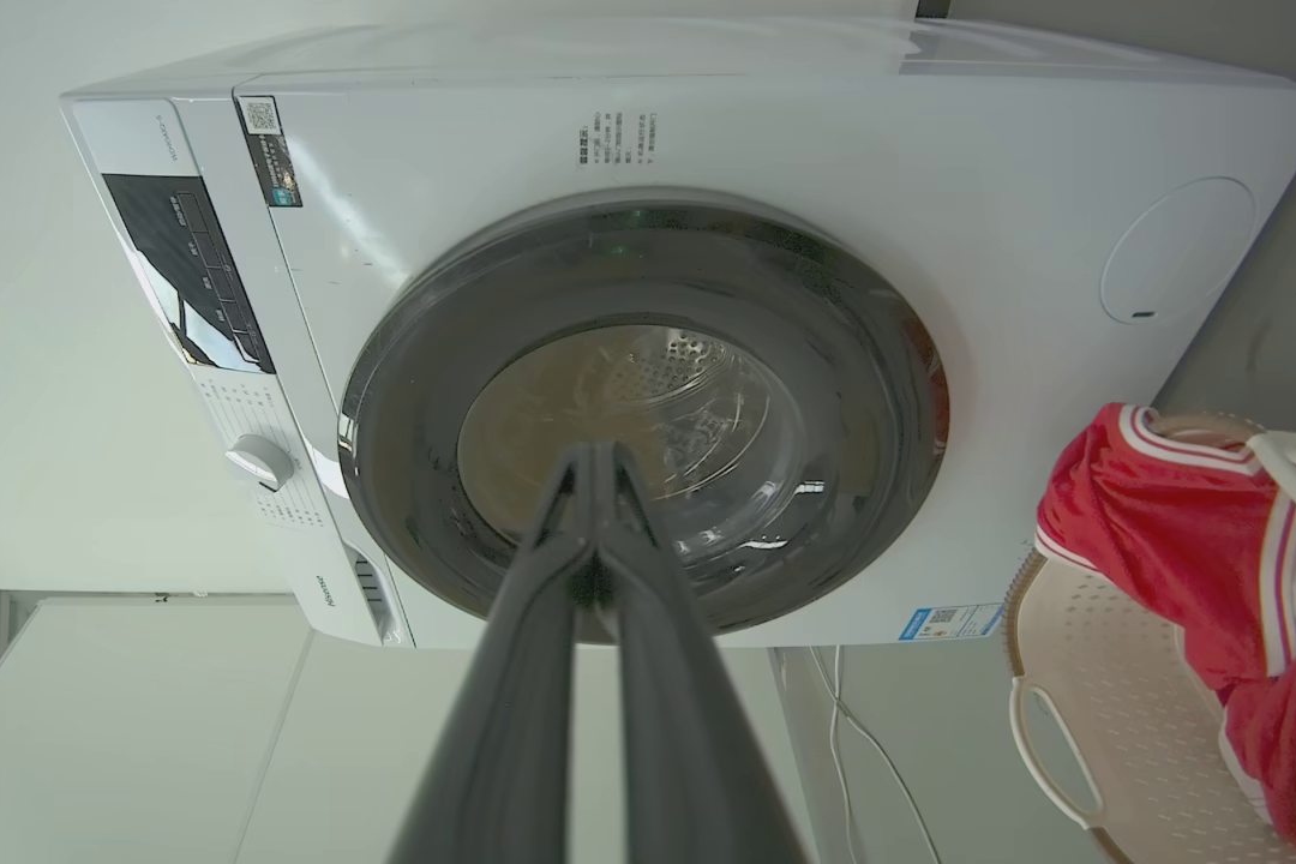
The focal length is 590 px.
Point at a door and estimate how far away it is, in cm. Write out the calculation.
Position in the image: (881, 396)
Edge pixels: (349, 389), (943, 426)
Size in the image = sqrt((943 - 349)^2 + (426 - 389)^2) = 595 px
Actual size: about 44.6 cm
Distance from the camera = focal length * actual size / size in the image = 590 * 44.6 / 595 = 44.2 cm
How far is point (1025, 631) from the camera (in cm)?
51.4
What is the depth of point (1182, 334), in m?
0.457
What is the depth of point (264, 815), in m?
1.149
